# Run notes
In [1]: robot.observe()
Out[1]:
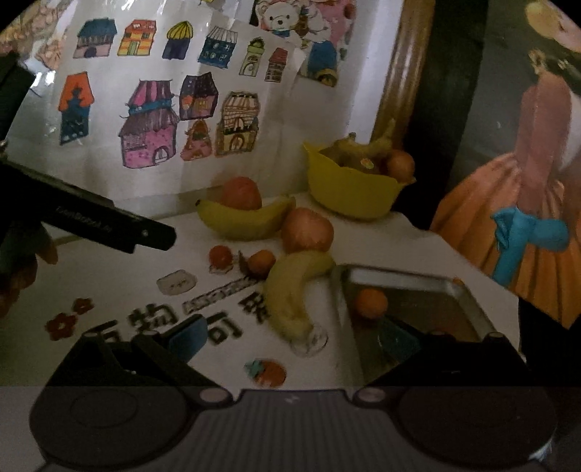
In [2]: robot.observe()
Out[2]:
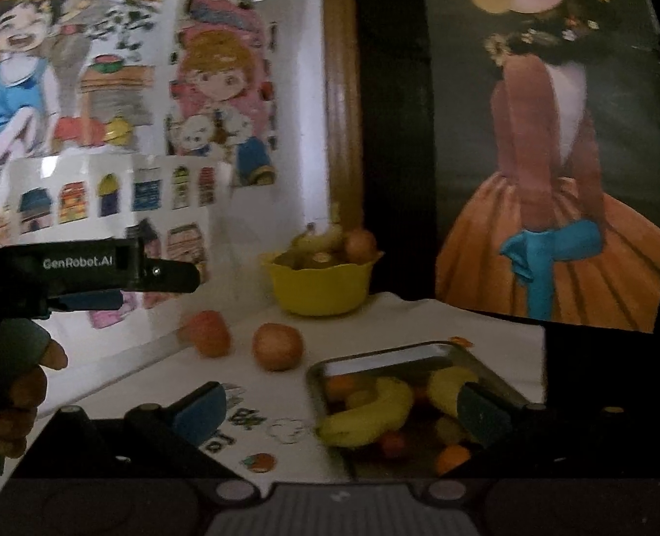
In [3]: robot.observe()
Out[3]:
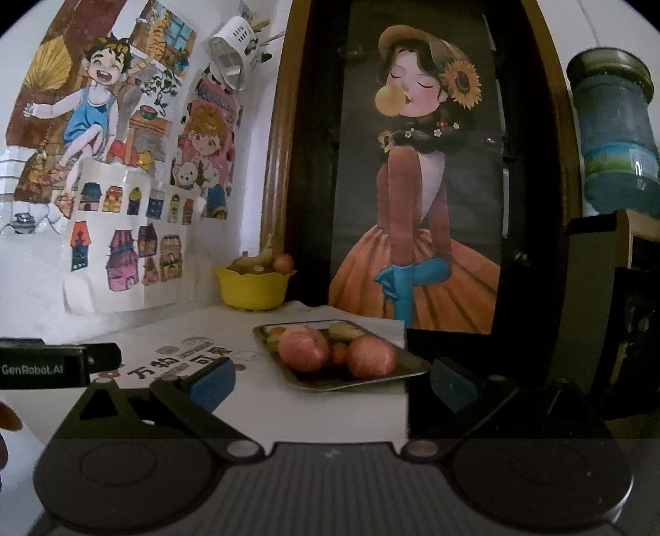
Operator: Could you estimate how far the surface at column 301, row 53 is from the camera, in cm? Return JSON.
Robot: {"answer_cm": 81.4}
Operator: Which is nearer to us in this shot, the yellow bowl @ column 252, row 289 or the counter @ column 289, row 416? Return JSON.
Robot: {"answer": "counter"}
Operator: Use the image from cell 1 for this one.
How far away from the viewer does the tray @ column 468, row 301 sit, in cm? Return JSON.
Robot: {"answer_cm": 30.1}
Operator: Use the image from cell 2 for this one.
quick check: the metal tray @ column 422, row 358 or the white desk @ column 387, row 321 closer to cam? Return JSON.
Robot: {"answer": "metal tray"}
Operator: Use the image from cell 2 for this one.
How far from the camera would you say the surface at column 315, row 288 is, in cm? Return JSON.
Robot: {"answer_cm": 58.1}
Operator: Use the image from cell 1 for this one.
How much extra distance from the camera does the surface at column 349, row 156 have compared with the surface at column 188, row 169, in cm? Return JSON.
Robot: {"answer_cm": 10.1}
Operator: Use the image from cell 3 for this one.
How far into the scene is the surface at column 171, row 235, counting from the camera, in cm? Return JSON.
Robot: {"answer_cm": 60.4}
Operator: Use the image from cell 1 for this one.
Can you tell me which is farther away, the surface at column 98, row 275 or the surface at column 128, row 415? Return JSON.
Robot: {"answer": "surface at column 98, row 275"}
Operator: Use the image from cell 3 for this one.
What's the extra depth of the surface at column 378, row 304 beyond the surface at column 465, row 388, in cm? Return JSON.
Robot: {"answer_cm": 97.6}
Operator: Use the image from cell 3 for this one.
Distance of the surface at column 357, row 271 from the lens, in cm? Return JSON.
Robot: {"answer_cm": 107.5}
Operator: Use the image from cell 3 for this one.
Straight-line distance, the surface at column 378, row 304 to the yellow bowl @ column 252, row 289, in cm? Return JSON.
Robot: {"answer_cm": 50.6}
